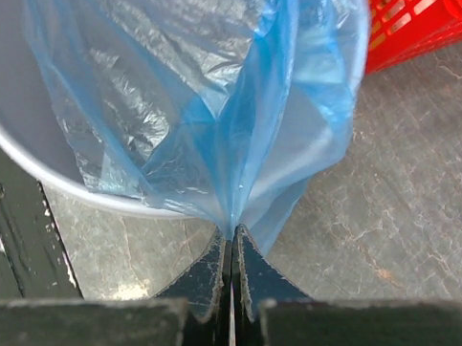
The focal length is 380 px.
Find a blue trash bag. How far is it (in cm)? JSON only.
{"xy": [203, 75], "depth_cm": 20.3}
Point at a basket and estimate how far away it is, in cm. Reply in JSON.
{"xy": [428, 5], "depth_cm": 33.7}
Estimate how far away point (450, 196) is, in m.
0.529
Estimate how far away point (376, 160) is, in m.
0.518
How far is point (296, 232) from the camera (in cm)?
49.3
